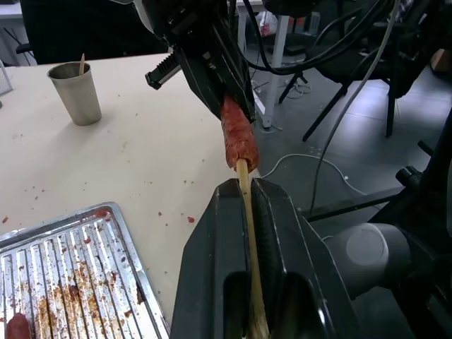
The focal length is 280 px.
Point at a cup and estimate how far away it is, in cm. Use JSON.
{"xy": [75, 94], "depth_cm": 41.6}
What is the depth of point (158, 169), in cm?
37.1
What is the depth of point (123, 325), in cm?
22.6
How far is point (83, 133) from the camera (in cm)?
43.8
